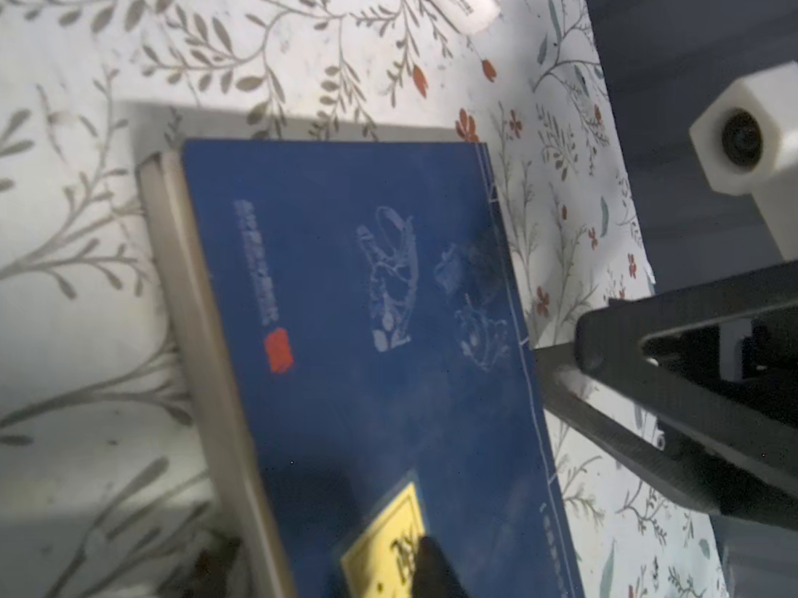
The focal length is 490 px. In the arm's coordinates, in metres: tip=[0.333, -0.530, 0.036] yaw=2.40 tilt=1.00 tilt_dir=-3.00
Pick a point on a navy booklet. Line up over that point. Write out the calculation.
Navy booklet: pixel (333, 257)
Going straight down, the gripper lands at: (322, 568)
Offset right in the image ≈ 0.000 m
Offset up in the image ≈ 0.057 m
Image right, in the arm's axes = (cos(yaw), sin(yaw)) = (cos(2.40), sin(2.40)) = (-0.737, 0.675)
Image up, in the arm's axes = (-sin(yaw), cos(yaw)) = (-0.675, -0.737)
Move = offset right · image right + offset up · image up = 0.000 · (-0.737, 0.675) + 0.057 · (-0.675, -0.737) = (-0.038, -0.042) m
Goal = tip + move = (0.333, -0.530) + (-0.038, -0.042) = (0.295, -0.572) m
Distance to move = √((-0.038)² + (-0.042)²) = 0.057 m
Lined up to begin with (within 0.02 m)? 0.057 ≥ 0.02, so no
